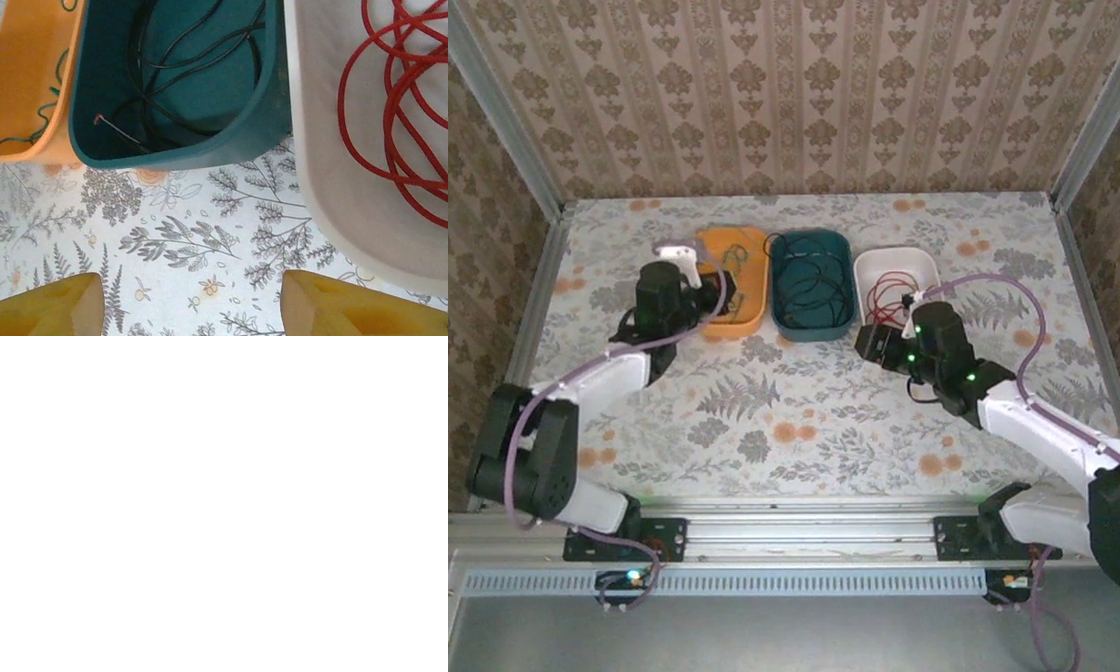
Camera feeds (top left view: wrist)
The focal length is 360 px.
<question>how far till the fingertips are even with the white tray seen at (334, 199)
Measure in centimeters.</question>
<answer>It's 6.6cm.</answer>
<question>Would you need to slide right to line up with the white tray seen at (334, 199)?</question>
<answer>yes</answer>
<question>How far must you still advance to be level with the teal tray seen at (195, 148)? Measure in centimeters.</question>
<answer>About 9.9cm.</answer>
